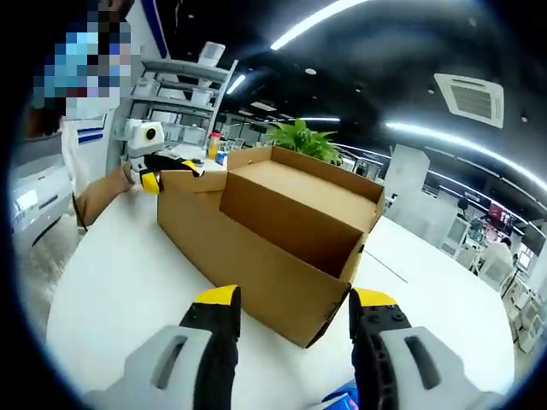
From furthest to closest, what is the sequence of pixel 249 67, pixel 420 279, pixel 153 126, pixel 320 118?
pixel 320 118 > pixel 249 67 > pixel 420 279 > pixel 153 126

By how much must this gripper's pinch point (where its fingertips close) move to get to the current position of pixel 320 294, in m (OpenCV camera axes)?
(0.013, 0.010, -0.002)

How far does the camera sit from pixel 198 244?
0.194 metres

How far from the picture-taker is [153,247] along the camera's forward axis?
19.8 cm

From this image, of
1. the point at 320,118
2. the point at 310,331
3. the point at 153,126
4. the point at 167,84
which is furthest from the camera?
the point at 320,118

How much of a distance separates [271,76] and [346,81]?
5.595 ft

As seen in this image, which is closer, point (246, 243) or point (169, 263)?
point (246, 243)

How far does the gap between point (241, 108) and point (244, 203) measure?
5455mm

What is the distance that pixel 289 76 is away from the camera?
3.057 meters

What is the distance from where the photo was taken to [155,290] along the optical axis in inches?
5.52

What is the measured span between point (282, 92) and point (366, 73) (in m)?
2.512

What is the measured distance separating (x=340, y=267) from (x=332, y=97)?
4.201 meters

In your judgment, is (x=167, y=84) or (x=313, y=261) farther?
(x=167, y=84)

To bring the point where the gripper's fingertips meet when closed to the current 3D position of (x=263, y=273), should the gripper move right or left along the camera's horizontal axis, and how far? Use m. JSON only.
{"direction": "left", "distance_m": 0.032}

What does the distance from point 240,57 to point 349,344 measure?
4.080 m

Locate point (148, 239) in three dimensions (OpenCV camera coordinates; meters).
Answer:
(-0.208, 0.047, 0.207)

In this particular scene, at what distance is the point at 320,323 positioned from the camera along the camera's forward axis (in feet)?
0.420

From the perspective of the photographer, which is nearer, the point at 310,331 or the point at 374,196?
the point at 310,331

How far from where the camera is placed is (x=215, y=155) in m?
1.010

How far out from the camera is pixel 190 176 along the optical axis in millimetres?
271

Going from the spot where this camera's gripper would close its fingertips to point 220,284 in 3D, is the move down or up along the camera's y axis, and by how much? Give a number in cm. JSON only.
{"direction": "down", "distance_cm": 3.2}

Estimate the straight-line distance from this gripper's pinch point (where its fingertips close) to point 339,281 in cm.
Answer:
2.8

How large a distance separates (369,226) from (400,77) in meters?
2.838

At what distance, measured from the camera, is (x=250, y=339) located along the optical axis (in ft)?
0.446

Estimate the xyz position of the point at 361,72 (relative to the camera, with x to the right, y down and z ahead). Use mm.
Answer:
(1167, -2171, 2083)

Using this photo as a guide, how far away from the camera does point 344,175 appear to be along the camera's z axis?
385mm

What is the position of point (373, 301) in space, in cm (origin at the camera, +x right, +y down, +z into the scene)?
(4.8, 5.2, 8.3)
